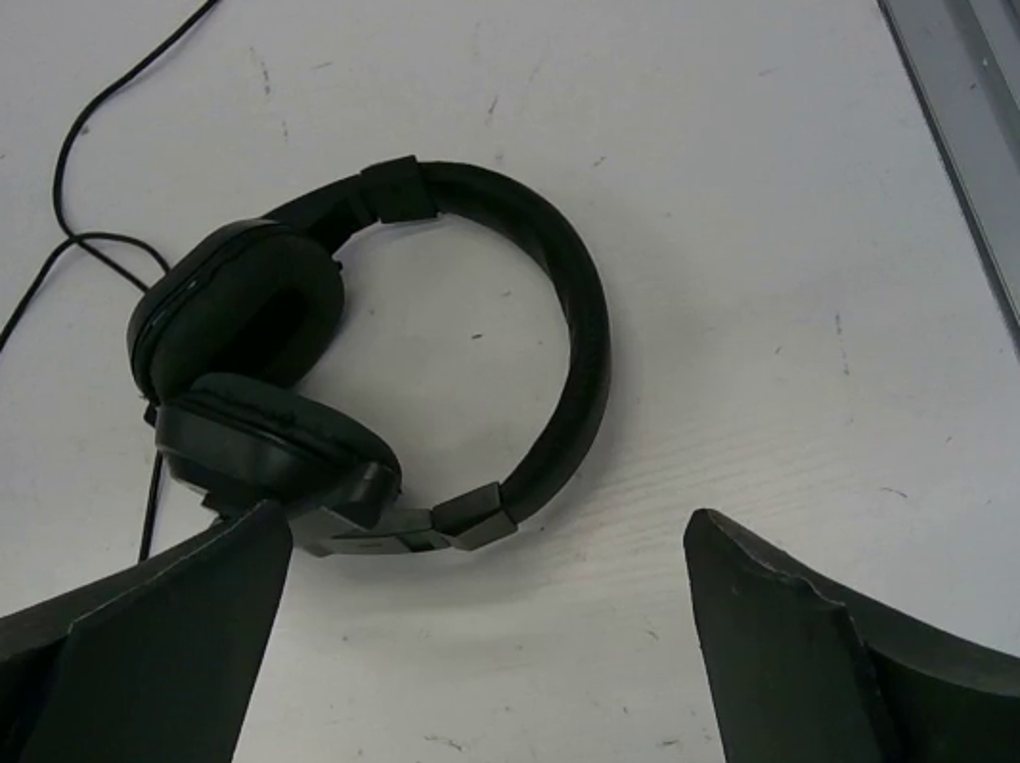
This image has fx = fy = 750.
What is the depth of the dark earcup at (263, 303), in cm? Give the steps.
Actual span ≈ 8.0 cm
Endpoints: (133, 318), (343, 295)
Apparent span = √((343 - 133)² + (318 - 295)²) = 211 px
Distance from the camera = focal length × actual span / apparent span = 750 × 8.0 / 211 = 28.4 cm
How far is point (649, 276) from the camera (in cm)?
30.3
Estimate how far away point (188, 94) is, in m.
0.392
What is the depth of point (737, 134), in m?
0.306
